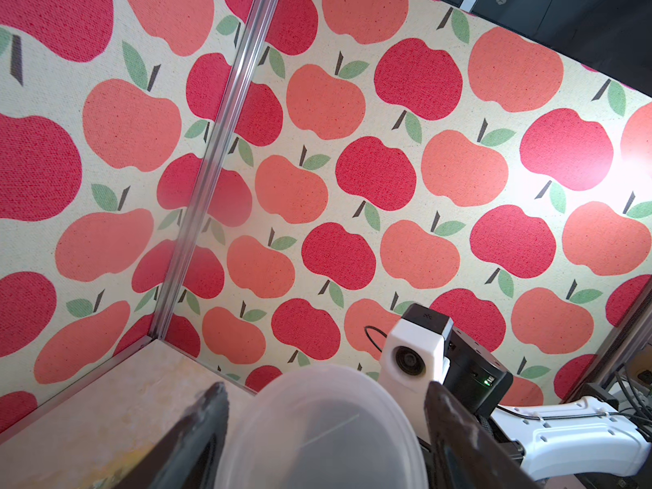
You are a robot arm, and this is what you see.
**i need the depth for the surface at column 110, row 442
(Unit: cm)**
47.9cm

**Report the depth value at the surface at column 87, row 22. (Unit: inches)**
13.3in

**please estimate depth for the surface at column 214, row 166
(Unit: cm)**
66.6cm

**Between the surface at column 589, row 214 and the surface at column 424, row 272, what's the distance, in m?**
0.363m

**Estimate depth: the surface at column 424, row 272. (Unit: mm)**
651mm

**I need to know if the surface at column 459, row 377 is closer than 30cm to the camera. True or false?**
True

